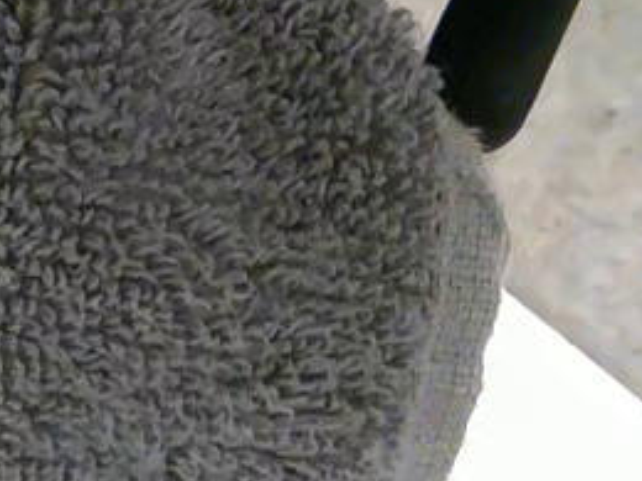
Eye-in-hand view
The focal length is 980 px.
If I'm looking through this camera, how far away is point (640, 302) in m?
0.736
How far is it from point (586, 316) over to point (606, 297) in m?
0.021
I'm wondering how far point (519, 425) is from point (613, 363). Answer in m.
0.148
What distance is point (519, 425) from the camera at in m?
0.638
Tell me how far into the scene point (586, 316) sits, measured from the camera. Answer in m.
0.757
